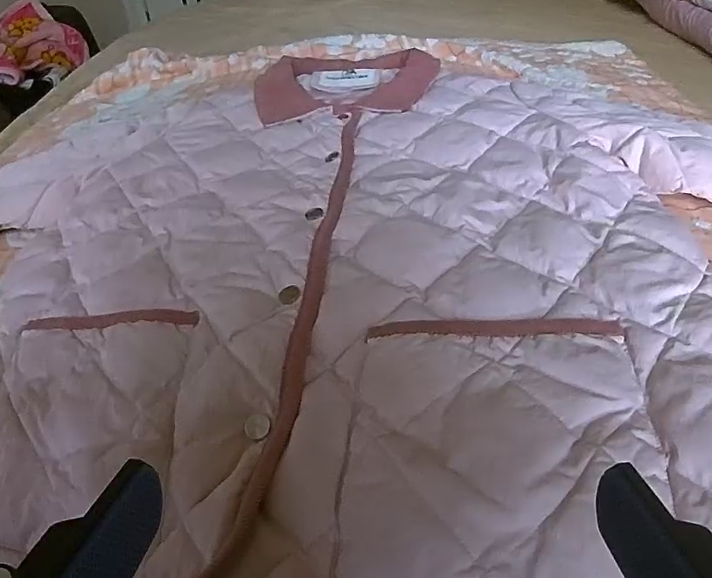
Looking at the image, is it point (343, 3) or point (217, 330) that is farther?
point (343, 3)

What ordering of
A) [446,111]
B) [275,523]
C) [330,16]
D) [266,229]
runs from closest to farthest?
1. [275,523]
2. [266,229]
3. [446,111]
4. [330,16]

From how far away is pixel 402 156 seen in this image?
46.3 cm

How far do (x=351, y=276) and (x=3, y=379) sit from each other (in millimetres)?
243

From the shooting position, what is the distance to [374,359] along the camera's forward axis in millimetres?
275

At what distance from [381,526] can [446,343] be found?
0.11 metres

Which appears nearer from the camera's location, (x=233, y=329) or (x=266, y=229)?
(x=233, y=329)

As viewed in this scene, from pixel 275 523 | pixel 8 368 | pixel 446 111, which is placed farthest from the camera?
pixel 446 111

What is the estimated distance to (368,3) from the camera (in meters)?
1.19

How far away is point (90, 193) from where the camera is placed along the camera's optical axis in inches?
18.85

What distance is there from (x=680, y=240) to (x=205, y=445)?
1.028 feet

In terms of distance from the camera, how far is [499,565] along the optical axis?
0.580 feet

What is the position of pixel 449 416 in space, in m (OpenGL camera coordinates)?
(0.042, -0.058, -0.237)

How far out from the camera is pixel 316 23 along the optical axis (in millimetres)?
1056

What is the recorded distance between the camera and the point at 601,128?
42.8cm

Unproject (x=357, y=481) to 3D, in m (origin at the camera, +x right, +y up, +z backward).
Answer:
(0.000, -0.082, -0.219)

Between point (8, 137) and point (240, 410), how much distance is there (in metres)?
0.86

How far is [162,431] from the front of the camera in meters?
0.25

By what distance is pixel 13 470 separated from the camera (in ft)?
0.78

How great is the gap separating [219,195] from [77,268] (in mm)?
136

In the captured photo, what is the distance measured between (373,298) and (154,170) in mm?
306

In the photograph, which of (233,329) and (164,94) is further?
(164,94)

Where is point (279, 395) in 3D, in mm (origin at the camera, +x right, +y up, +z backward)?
(-39, -54, -266)
